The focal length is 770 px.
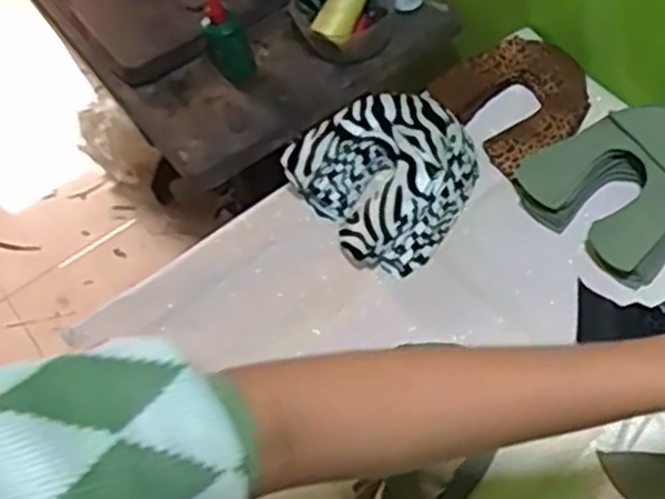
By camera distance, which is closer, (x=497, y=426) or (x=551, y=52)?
(x=497, y=426)

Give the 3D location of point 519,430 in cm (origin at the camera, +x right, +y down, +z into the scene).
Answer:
(8.7, 8.4, 34.2)

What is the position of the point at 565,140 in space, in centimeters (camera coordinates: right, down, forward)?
(24.9, -11.6, 79.5)

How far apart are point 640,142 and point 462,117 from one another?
204 mm

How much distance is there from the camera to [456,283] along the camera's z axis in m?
0.76

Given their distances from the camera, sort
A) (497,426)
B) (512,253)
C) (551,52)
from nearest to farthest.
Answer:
(497,426)
(512,253)
(551,52)

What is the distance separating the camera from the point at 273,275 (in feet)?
2.60

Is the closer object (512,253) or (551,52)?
(512,253)

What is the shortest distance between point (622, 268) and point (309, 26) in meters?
0.46

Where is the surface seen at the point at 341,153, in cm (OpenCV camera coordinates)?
(1.5, -9.6, 81.3)

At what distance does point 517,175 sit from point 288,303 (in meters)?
0.27

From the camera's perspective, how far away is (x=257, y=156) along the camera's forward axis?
0.92 meters

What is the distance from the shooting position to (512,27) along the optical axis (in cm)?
94.9

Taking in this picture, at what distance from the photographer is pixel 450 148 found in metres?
0.77

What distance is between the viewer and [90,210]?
188.0 cm

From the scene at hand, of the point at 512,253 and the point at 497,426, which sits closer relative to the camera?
the point at 497,426

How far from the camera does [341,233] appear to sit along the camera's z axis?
791 mm

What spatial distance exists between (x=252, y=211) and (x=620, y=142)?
1.285 feet

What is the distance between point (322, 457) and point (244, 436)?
0.05 m

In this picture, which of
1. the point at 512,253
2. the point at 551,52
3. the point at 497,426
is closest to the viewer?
the point at 497,426

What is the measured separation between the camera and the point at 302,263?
794 mm

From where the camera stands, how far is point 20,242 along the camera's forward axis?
192.0 cm

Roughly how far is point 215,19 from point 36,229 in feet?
3.80
